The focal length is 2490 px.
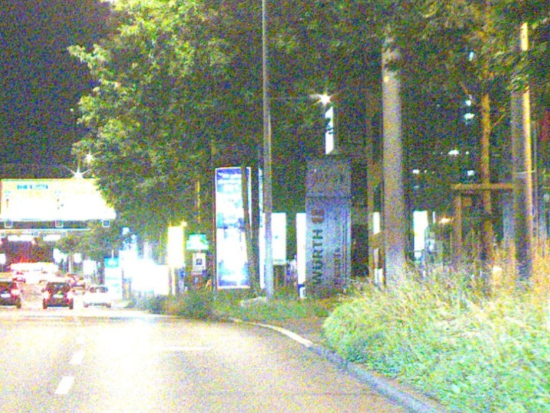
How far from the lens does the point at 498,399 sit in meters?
18.7

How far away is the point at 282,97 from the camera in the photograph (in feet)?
215

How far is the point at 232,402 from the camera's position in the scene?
23272 millimetres

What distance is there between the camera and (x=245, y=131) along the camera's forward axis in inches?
2602

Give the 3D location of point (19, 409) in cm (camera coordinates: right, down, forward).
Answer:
(-225, 177, 2178)

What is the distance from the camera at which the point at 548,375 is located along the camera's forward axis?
1825 cm

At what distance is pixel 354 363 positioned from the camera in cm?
3034

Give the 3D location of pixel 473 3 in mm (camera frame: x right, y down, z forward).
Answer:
(2061, -2085, 25928)

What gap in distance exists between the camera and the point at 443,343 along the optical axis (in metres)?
23.7

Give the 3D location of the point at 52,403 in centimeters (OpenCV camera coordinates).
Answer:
(-204, 179, 2286)

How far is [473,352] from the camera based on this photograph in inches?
861

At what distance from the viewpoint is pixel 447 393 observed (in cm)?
2181
